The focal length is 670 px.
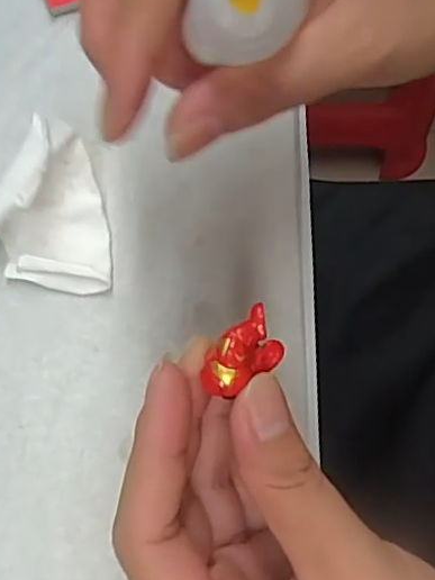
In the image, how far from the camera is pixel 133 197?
0.24 metres

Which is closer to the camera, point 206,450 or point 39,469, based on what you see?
point 206,450

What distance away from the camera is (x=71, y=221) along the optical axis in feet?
0.79

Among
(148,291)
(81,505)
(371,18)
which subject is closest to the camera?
(371,18)

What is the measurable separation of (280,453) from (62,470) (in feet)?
0.30

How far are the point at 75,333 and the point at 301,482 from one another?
0.352 ft

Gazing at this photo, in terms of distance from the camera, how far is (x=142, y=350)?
231 millimetres

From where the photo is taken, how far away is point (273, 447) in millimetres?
158

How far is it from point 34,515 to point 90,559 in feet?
0.08

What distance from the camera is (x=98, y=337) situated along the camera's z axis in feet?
0.76

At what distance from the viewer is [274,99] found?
0.543 ft

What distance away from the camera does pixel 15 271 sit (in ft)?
0.77

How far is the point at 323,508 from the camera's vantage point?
15.5 cm

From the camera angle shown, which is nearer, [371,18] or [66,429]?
[371,18]

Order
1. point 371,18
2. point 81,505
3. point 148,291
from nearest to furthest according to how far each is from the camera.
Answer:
point 371,18 → point 81,505 → point 148,291

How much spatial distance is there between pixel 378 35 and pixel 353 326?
175 mm

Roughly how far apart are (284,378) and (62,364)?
77 mm

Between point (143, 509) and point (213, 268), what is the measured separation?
110 millimetres

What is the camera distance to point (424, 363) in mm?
304

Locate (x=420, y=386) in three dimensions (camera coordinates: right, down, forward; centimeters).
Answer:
(9.0, 4.3, 29.9)

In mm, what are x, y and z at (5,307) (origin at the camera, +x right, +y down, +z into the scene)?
(-75, 6, 235)

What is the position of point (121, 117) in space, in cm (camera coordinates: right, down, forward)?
(-2.3, -4.2, 16.3)
